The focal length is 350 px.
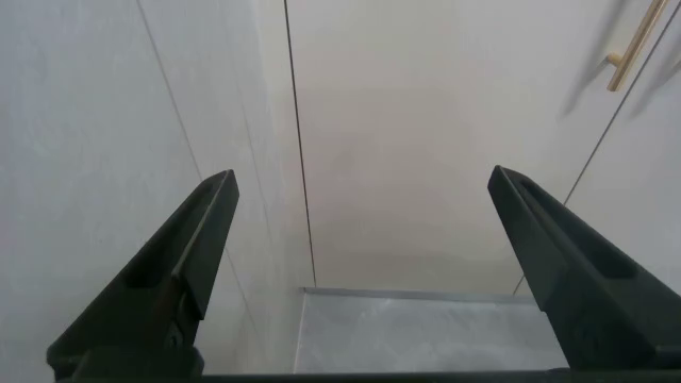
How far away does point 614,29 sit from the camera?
0.374 meters

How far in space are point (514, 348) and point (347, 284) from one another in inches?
15.01

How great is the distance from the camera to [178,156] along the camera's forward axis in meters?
0.256

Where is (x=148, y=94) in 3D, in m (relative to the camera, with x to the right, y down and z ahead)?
(-0.121, -0.064, 0.219)

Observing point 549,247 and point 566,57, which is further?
point 566,57

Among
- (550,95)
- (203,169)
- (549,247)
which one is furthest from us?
(550,95)

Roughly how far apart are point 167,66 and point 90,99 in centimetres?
7.2

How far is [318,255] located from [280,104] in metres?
0.316

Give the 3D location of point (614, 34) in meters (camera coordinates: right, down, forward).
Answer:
(0.300, -0.176, 0.377)

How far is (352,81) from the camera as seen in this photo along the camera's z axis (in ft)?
1.399

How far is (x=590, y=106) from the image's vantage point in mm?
436

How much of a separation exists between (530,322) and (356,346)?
0.388m

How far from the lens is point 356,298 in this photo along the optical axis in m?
0.802

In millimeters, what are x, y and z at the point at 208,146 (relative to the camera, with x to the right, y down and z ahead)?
(-113, -43, 298)

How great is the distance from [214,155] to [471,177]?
1.221ft

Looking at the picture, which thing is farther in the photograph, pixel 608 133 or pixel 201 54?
pixel 608 133

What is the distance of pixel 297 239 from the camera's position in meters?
0.633

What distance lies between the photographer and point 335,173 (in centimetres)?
52.7

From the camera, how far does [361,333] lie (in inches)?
29.55

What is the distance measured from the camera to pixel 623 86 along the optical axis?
41.6cm

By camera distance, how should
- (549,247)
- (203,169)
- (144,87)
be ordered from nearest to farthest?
1. (549,247)
2. (144,87)
3. (203,169)

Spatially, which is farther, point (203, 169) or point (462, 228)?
point (462, 228)

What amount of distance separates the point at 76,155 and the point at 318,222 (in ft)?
1.464
